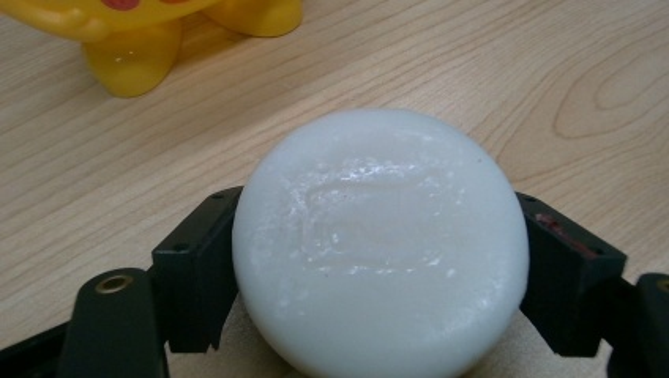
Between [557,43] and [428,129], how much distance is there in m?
0.108

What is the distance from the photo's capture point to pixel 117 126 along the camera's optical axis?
12.7cm

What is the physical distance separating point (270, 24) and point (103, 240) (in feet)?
0.331

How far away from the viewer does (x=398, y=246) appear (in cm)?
6.3

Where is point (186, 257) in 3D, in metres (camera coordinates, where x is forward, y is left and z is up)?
(0.063, 0.027, -0.013)

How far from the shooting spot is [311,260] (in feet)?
0.206

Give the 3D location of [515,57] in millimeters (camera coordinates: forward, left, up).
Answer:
(136, -72, 53)

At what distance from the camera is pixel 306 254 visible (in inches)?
2.48

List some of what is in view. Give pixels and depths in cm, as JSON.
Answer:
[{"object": "round white soap-like puck", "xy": [381, 244], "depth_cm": 6.3}]

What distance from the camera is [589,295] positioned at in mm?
62

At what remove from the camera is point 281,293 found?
6.1 centimetres

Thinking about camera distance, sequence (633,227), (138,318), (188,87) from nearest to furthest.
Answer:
(138,318) < (633,227) < (188,87)

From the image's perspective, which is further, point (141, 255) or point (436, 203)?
point (141, 255)

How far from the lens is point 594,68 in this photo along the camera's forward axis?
13.3cm

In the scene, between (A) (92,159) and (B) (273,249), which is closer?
(B) (273,249)

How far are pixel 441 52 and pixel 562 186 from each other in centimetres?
6.9

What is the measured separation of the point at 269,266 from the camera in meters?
0.063
